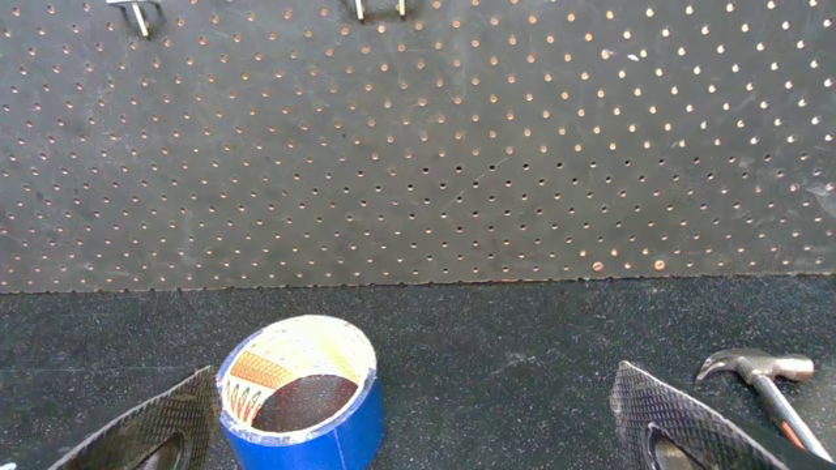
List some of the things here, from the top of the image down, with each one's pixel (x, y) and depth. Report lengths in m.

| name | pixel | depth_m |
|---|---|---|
| claw hammer | [759, 368] | 0.261 |
| blue tape roll | [350, 439] | 0.221 |

